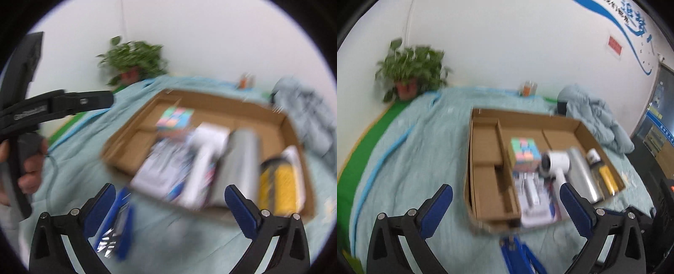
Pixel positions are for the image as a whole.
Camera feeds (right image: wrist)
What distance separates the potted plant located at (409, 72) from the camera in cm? 41.3cm from the camera.
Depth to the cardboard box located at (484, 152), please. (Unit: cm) 31.1cm.
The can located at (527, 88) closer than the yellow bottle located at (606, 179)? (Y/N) N
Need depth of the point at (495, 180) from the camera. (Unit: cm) 27.0cm, roughly.
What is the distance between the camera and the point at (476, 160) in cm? Estimated at 28.8cm.
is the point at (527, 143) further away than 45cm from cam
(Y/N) N
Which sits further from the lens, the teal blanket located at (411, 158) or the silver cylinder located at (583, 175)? I think the teal blanket.
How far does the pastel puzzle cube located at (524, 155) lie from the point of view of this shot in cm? Maybe 25.7cm.
